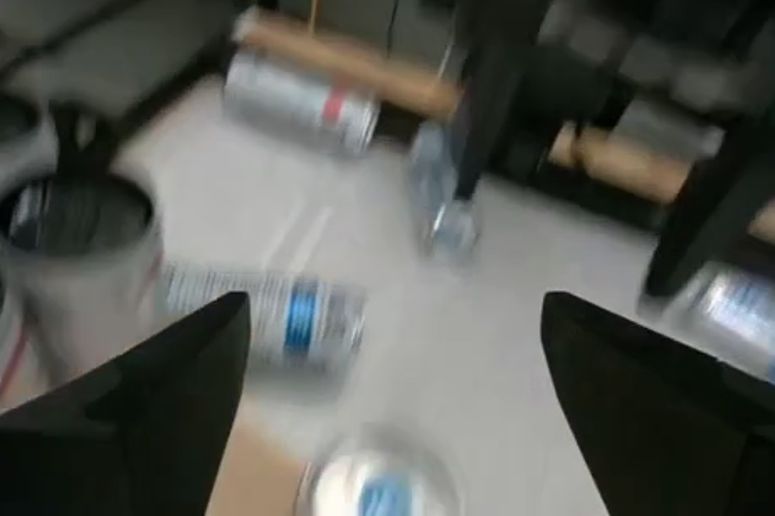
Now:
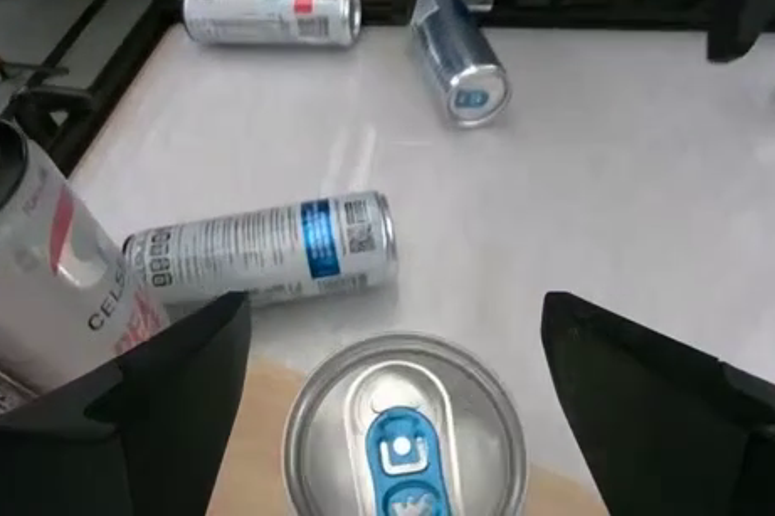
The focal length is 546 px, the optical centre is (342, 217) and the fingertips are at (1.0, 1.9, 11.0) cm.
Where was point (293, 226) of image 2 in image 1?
[282, 301]
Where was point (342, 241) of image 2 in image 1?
[319, 326]
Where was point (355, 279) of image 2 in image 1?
[318, 364]
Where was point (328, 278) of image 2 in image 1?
[297, 357]
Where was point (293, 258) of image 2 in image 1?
[274, 328]
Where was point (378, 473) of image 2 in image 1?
out of view
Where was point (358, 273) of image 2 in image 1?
[322, 358]
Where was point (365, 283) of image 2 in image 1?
[325, 368]
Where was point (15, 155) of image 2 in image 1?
[145, 211]
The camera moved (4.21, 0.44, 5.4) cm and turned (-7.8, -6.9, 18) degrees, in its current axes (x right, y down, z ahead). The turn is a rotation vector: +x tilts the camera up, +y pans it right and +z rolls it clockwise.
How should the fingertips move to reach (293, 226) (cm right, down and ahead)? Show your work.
Same point in image 1: (282, 301)
Lens distortion: small
Without the rotation = (282, 301) rotated by (7.8, 6.9, -18) degrees = (364, 231)
Shift in x = 364 - 293 = 71 px
Pixels from centre = 364 - 342 = 22 px
Depth = (focal length * move right - pixels from centre * move ahead) / shift = (546 * 4.21 - 22 * 5.4) / 71 = (2298.66 - 118.8) / 71 = 2179.86 / 71 = 30.7 cm
Right of the camera = (x - centre x) * depth / focal length = (293 - 342) * 30.7 / 546 = -2.8 cm
Down from the camera = (y - centre y) * depth / focal length = (226 - 217) * 30.7 / 546 = 0.5 cm
From the fingertips = (right, down, depth) - fingertips = (-2.8, 0.5, 30.7) - (1.0, 1.9, 11.0) = (-3.8, -1.4, 19.7) cm
Between the fingers? no
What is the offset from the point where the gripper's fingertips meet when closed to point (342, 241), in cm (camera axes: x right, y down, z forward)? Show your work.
Same point in image 1: (319, 326)
Lens distortion: small
Without the rotation = (319, 326) rotated by (7.8, 6.9, -18) degrees = (407, 243)
Shift in x = 407 - 342 = 65 px
Pixels from centre = 407 - 342 = 65 px
Depth = (focal length * move right - pixels from centre * move ahead) / shift = (546 * 4.21 - 65 * 5.4) / 65 = (2298.66 - 351) / 65 = 1947.66 / 65 = 30.0 cm
Right of the camera = (x - centre x) * depth / focal length = (342 - 342) * 30.0 / 546 = 0.0 cm
Down from the camera = (y - centre y) * depth / focal length = (241 - 217) * 30.0 / 546 = 1.3 cm
From the fingertips = (right, down, depth) - fingertips = (0.0, 1.3, 30.0) - (1.0, 1.9, 11.0) = (-1.0, -0.6, 19.0) cm
Between the fingers? no
